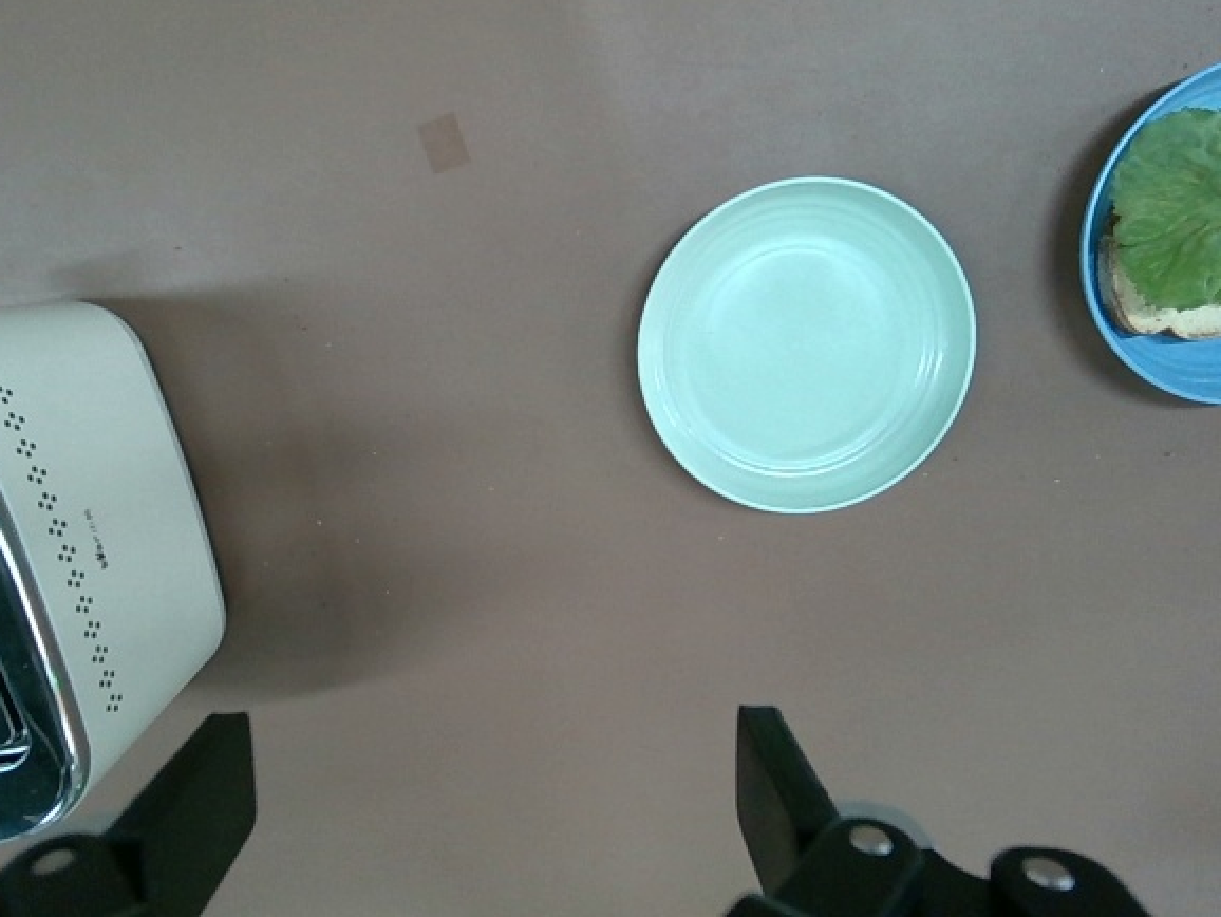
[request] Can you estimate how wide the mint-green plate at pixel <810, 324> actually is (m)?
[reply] My estimate is 0.200 meters.
